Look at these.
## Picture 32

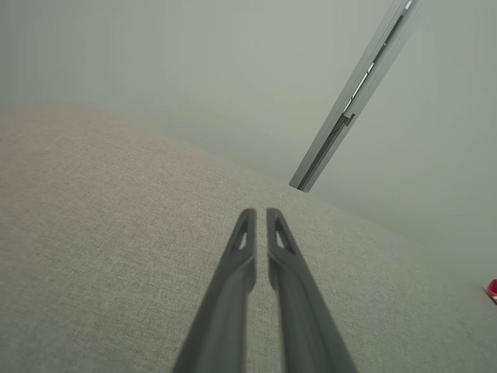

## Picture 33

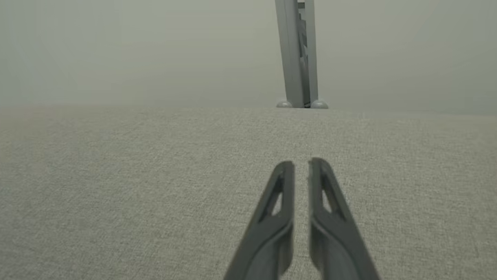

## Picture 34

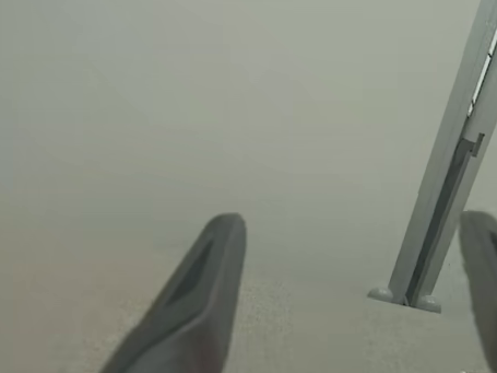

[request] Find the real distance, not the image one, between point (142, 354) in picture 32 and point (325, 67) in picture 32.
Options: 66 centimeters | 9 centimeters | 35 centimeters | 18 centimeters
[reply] 66 centimeters
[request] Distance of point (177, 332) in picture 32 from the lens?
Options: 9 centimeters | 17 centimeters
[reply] 17 centimeters
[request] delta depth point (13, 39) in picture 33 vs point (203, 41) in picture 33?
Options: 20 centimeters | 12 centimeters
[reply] 20 centimeters
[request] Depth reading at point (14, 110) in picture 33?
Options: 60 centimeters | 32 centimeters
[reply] 60 centimeters
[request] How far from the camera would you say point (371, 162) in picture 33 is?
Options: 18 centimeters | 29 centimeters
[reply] 29 centimeters
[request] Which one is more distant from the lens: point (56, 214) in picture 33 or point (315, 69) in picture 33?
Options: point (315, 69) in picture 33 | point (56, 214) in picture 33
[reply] point (315, 69) in picture 33
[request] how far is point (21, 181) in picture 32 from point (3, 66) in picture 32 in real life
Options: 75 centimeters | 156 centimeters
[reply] 75 centimeters
